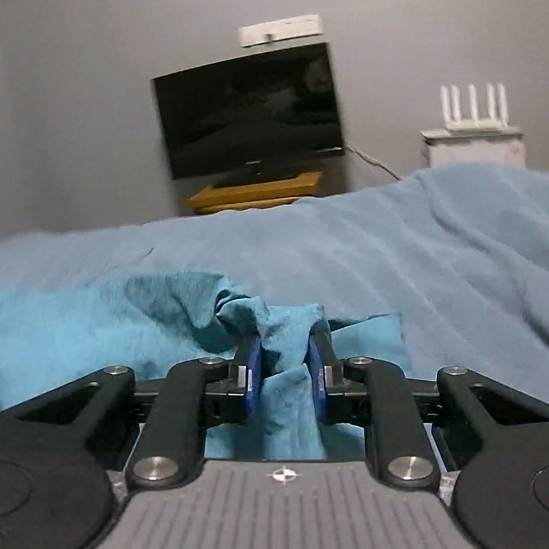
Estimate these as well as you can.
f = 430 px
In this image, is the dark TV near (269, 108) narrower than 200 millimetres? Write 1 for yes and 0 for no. 0
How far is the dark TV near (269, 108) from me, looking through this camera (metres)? That's 1.813 metres.
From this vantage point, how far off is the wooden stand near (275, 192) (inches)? It's about 69.2 inches away.
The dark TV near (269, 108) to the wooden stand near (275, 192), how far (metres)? Estimated: 0.377 metres.
